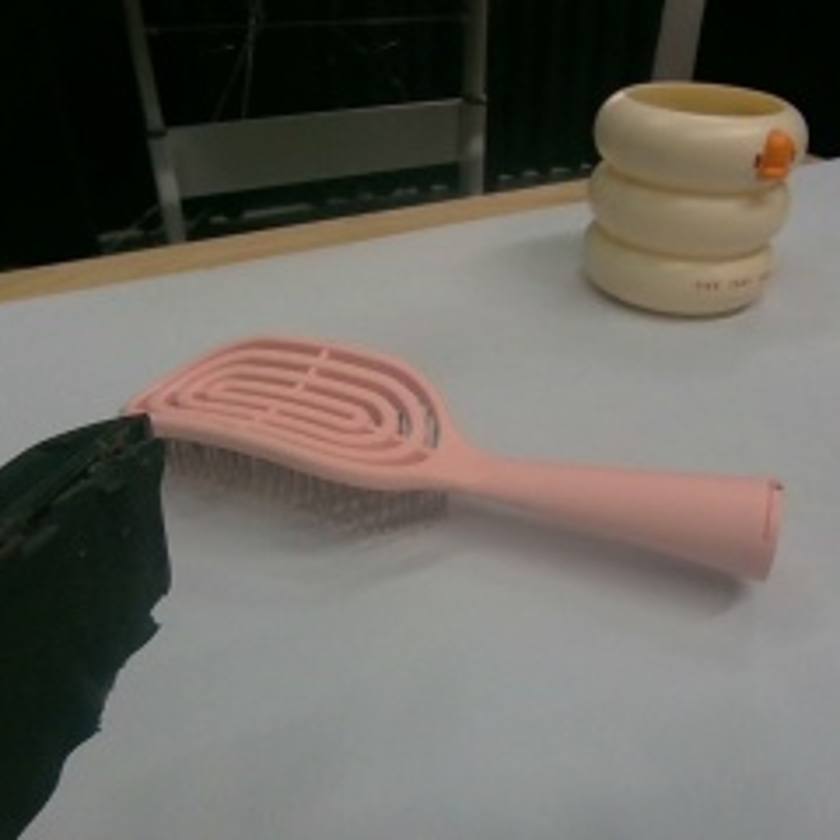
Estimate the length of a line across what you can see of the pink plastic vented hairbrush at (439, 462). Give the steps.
Physical size ≈ 21.5 cm
Edge pixels: (168, 375), (768, 568)
Apparent size = √((768 - 168)² + (568 - 375)²) = 630 px
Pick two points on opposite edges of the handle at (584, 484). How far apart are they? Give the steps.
Physical size ≈ 9.3 cm
Edge pixels: (475, 457), (774, 532)
Apparent size = √((774 - 475)² + (532 - 457)²) = 308 px
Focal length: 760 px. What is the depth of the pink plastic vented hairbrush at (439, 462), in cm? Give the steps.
Distance = focal length × physical size / apparent size = 760 × 21.5 / 630 = 25.9 cm
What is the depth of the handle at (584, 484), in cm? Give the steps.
Distance = focal length × physical size / apparent size = 760 × 9.3 / 308 = 22.9 cm
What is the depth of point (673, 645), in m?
0.22
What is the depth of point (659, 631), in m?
0.22
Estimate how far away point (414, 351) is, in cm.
36.0
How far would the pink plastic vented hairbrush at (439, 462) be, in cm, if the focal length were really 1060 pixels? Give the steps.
Distance = focal length × physical size / apparent size = 1060 × 21.5 / 630 = 36.2 cm
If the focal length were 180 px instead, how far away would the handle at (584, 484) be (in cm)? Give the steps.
Distance = focal length × physical size / apparent size = 180 × 9.3 / 308 = 5.4 cm
